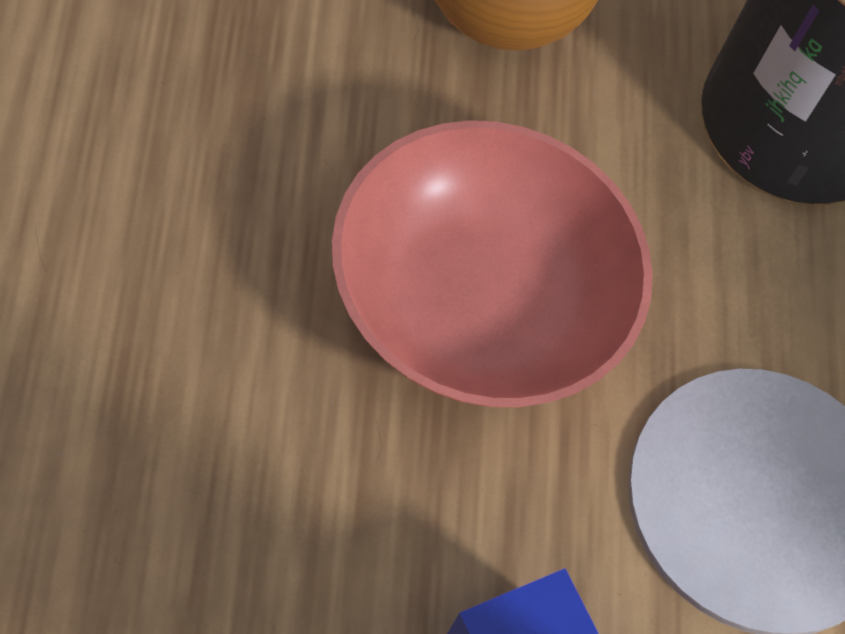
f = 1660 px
Input: How far does the camera sit from the bowl seen at (492, 263)? (Unit: cm)
Output: Looks like 57.1 cm.
Input: In this picture, how far from the camera is the spot at (393, 112)? (Unit: cm)
Output: The camera is 59.8 cm from the spot at (393, 112).
Input: How far would I have to move to get from the spot at (662, 233) to the bowl seen at (492, 263) in a straight line? (Unit: cm)
Output: Just about 6.6 cm.
Input: Range to the spot at (662, 233)? (Unit: cm)
Output: Somewhere near 59.2 cm.
Input: What is the depth value of the spot at (496, 367)? (Unit: cm)
Output: Depth: 55.2 cm.
Input: Quick one: depth of the spot at (349, 486)? (Unit: cm)
Output: About 53.0 cm from the camera.
